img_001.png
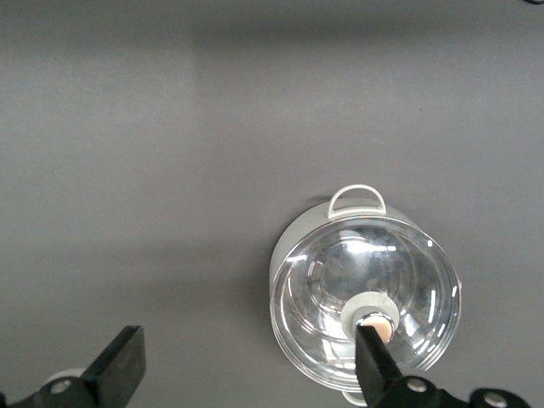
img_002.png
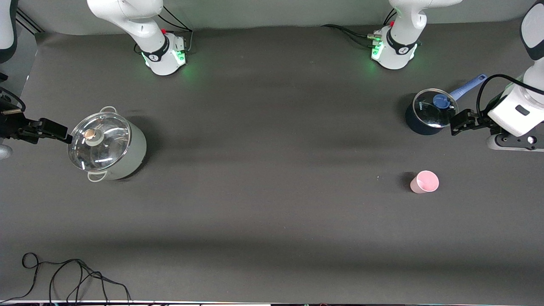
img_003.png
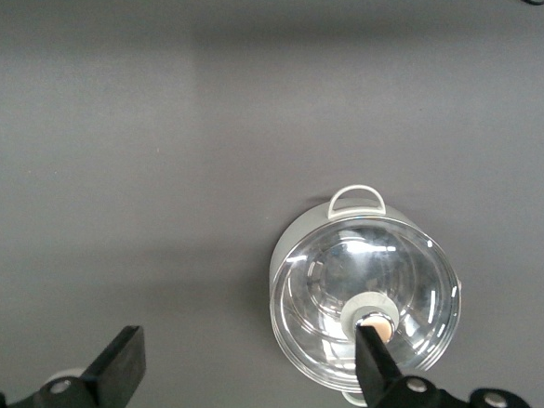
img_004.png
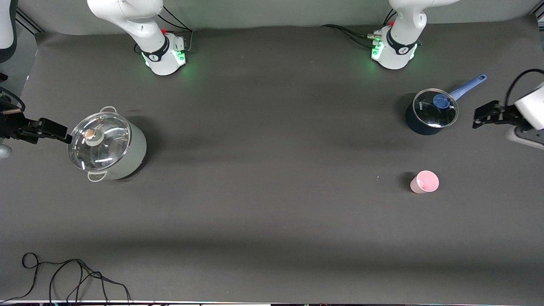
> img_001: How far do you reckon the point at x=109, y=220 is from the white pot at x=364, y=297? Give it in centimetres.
It's about 41.3 centimeters.
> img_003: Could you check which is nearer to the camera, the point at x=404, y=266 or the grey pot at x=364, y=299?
That would be the grey pot at x=364, y=299.
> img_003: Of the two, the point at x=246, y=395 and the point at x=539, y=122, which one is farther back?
Looks like the point at x=246, y=395.
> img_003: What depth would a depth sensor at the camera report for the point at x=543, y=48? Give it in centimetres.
Around 52.3 centimeters.
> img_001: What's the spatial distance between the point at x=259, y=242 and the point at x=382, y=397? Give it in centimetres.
About 47.5 centimeters apart.
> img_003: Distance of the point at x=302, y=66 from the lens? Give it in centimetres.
53.4 centimeters from the camera.
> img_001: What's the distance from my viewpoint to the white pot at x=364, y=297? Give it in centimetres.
41.9 centimeters from the camera.
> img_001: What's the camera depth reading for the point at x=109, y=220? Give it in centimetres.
It's about 57.7 centimeters away.
